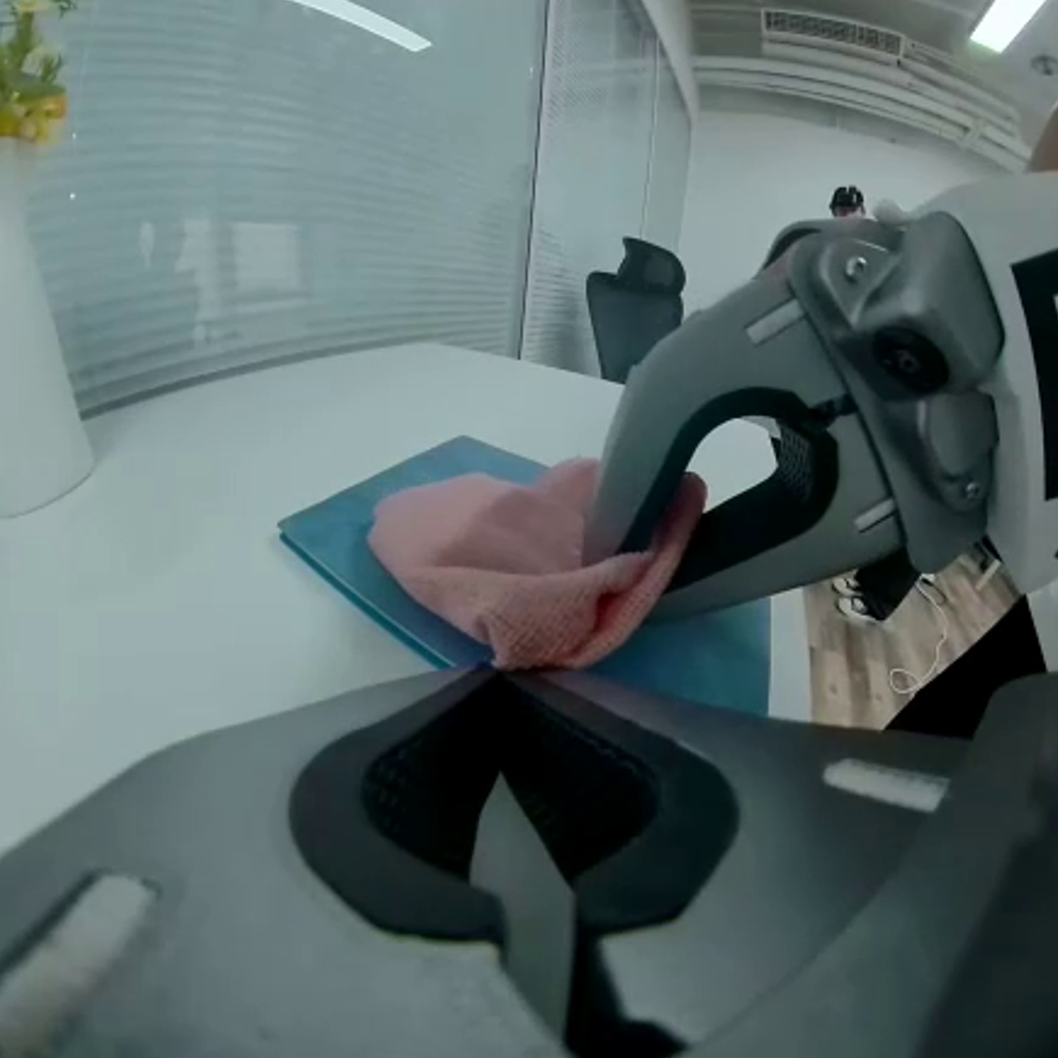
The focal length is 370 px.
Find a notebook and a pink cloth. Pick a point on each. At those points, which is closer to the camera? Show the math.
Notebook: pixel (711, 657), depth ≈ 12.8 cm
Pink cloth: pixel (482, 550), depth ≈ 15.2 cm
Compare the depths: 12.8 < 15.2
Answer: notebook
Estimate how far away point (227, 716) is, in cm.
9.7
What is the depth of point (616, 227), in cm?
127.2
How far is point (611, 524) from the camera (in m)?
0.122
